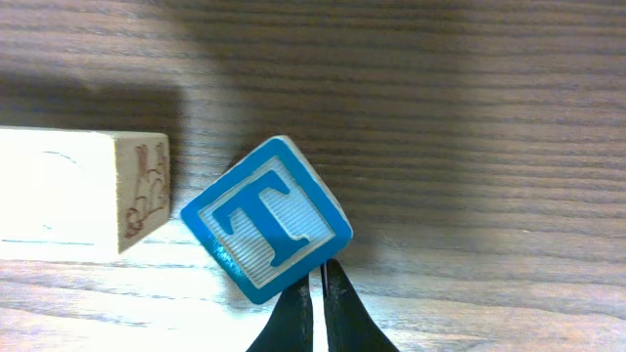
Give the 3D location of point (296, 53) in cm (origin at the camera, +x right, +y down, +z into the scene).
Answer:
(-0.4, -3.7, 9.6)

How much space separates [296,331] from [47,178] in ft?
0.209

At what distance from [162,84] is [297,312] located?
0.252 ft

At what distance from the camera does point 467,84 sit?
3.89 inches

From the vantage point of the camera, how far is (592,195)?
104 mm

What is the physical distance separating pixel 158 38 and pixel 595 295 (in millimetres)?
167

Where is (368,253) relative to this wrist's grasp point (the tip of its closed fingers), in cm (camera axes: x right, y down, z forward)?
(2.0, -0.9, 1.0)

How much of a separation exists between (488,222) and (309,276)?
63 mm

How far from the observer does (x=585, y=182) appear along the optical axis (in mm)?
104

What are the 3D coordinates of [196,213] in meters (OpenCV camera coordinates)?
(-0.028, 0.010, 0.079)

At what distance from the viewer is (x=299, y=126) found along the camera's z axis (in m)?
0.099

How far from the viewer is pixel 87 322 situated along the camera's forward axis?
0.347 feet

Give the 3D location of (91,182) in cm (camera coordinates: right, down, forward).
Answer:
(-4.9, 0.2, 7.0)

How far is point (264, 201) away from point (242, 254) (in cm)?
1.4

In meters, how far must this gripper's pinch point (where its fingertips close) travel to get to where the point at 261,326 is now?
0.026

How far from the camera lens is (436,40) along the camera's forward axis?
0.318 ft

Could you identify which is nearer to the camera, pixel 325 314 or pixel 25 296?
pixel 325 314

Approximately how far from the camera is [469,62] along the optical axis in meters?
0.098

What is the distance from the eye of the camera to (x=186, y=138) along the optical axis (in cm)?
9.9

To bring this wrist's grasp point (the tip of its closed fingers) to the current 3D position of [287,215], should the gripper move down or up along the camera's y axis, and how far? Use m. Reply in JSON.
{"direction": "up", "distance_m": 0.025}

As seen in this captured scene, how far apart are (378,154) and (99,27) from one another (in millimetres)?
93

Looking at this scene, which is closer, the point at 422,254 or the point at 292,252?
the point at 292,252

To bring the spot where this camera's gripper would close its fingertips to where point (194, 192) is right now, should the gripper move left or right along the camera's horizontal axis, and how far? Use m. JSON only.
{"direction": "left", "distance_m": 0.037}

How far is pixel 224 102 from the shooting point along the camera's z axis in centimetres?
9.8

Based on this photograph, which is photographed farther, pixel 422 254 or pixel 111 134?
pixel 422 254
